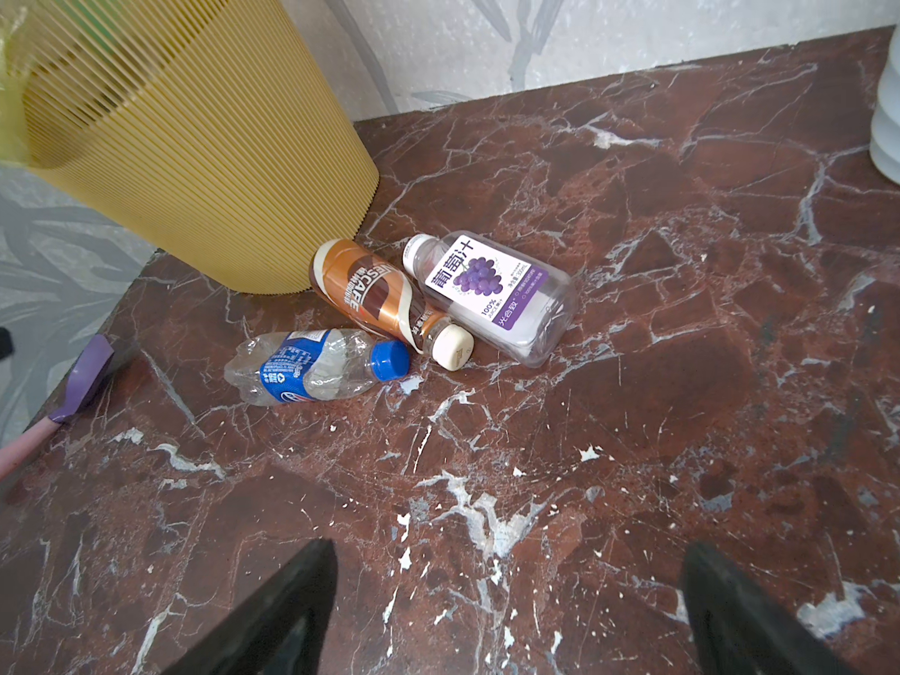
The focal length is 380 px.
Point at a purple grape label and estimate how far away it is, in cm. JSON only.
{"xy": [534, 279], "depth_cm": 27.8}
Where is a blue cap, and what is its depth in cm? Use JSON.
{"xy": [391, 352], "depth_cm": 30.6}
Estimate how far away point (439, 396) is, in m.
0.309
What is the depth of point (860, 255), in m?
0.254
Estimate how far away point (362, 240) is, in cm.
43.6
